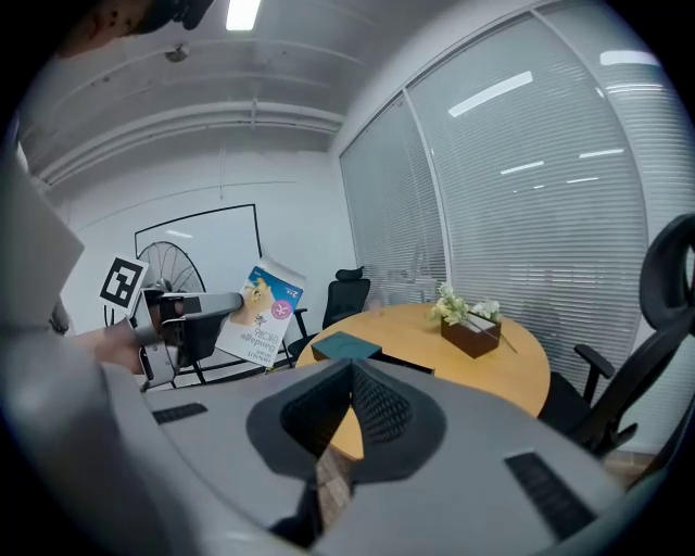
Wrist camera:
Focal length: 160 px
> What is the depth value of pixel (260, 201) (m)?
1.565 m
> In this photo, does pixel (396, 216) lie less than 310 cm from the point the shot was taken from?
Yep
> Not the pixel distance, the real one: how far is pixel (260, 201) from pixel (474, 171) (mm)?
1903 mm
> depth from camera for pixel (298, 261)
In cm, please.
175.1 cm
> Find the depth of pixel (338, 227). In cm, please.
193.8 cm
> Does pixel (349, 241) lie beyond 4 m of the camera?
Nope
